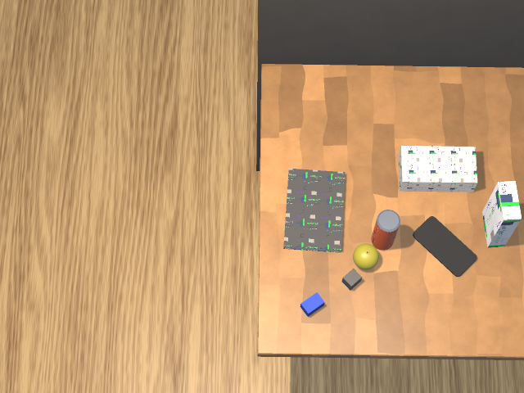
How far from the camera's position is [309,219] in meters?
2.656

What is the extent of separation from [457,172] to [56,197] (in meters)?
1.324

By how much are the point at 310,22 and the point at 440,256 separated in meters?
0.622

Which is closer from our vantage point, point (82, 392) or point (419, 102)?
point (419, 102)

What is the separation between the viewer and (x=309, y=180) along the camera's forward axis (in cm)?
269.2

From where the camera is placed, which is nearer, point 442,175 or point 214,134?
point 442,175

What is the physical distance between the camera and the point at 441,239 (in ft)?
8.700

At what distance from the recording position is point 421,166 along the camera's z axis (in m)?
2.664

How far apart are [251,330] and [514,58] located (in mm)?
1090

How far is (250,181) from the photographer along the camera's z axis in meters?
3.449

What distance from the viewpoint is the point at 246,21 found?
365.6cm

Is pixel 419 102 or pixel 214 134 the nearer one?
pixel 419 102

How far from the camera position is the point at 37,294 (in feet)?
10.864

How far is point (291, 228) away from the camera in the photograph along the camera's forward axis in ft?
8.686

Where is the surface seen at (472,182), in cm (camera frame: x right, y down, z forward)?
(49.1, -3.2, 265.2)

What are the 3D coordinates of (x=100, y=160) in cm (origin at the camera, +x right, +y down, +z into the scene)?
(-49.5, -10.9, 347.0)

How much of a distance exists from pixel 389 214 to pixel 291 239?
0.246 meters
